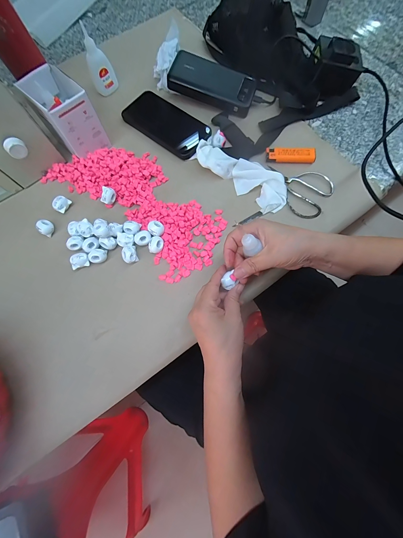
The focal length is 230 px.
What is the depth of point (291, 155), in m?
0.38
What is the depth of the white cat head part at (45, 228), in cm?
36.6
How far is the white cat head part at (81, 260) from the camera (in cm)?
34.5
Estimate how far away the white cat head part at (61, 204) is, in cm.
37.5
